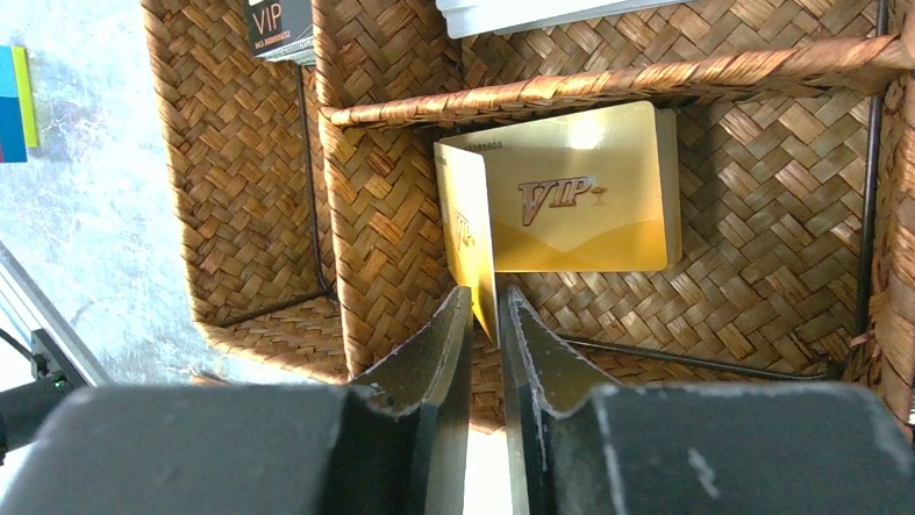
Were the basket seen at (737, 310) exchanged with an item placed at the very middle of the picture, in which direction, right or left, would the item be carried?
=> Right
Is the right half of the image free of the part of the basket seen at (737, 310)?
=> No
